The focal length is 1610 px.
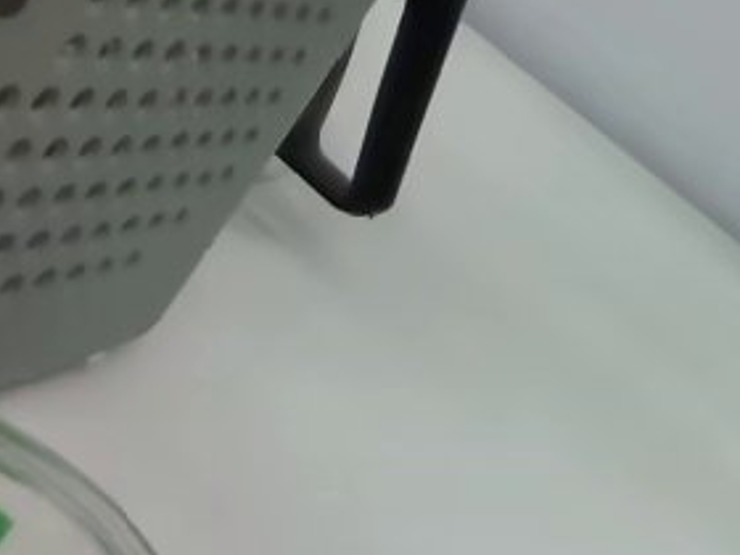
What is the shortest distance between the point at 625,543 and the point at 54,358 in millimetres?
190

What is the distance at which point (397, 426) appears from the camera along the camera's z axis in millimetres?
440

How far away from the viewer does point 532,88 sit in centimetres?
92.3

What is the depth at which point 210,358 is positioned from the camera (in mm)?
413

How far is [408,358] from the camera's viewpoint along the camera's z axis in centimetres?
48.5

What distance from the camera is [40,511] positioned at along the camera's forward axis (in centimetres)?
24.9

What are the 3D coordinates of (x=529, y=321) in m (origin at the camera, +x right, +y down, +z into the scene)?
(0.057, 0.015, 0.576)

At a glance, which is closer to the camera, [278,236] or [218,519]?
[218,519]

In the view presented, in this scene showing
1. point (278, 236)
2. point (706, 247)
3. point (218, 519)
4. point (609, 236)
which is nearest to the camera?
point (218, 519)

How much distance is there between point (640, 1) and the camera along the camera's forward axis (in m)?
0.93

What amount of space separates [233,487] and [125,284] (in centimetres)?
5.4

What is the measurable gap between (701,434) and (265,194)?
7.20 inches

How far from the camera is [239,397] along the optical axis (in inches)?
15.92

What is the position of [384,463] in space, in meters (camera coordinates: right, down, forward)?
(0.004, 0.048, 0.417)

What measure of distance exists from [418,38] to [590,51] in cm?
48.1

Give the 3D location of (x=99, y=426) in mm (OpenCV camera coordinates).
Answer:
(-59, 33, 357)

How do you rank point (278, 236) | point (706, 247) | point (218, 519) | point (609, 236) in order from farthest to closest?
point (706, 247) > point (609, 236) > point (278, 236) > point (218, 519)

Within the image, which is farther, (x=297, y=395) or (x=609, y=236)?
(x=609, y=236)

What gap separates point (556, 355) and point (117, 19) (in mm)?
317

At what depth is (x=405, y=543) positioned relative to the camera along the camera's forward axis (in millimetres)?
387

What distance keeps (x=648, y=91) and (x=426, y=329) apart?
456 millimetres

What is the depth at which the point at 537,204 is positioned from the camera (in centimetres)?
71.9
